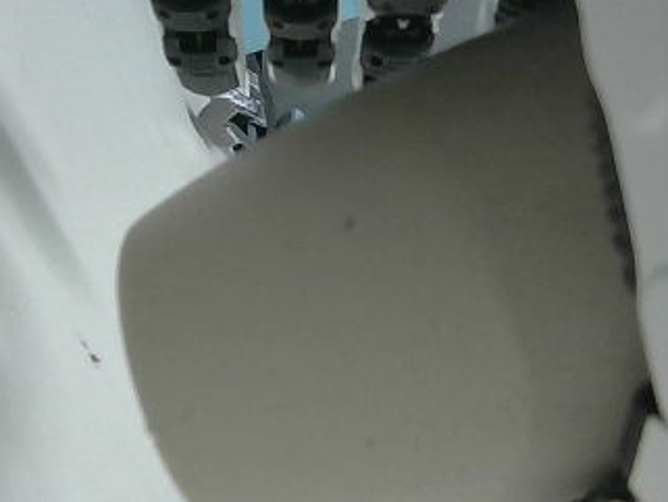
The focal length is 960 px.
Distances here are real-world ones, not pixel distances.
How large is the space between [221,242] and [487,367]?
3.8cm

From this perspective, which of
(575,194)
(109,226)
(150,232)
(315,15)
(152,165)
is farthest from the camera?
(152,165)

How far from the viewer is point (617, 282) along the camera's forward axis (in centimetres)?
10.6

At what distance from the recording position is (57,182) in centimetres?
30.4

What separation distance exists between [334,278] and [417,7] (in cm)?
6.0

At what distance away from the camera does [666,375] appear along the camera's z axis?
89 mm

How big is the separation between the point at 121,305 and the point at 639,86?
7.8cm

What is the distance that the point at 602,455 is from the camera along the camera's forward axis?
0.372 ft

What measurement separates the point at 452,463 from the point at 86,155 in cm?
25.2

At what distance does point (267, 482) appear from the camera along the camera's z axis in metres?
0.128

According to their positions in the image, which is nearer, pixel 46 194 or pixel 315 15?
pixel 315 15

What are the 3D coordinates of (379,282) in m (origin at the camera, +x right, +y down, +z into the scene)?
(0.005, 0.004, 0.113)

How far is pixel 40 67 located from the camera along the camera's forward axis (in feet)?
1.054

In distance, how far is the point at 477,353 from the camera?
0.363ft

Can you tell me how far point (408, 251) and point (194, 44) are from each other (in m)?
0.077

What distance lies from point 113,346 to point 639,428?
0.230 m

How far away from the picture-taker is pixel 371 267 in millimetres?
114

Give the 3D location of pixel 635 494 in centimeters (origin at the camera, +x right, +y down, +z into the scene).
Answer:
(3.2, 2.6, 10.5)

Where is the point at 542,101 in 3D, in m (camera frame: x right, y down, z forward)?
(0.024, -0.017, 0.110)

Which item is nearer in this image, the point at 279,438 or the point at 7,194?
the point at 279,438

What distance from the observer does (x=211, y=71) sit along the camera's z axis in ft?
0.595

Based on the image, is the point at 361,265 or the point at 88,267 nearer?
the point at 361,265

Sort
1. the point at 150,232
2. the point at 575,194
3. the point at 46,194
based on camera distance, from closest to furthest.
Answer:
the point at 575,194 < the point at 150,232 < the point at 46,194
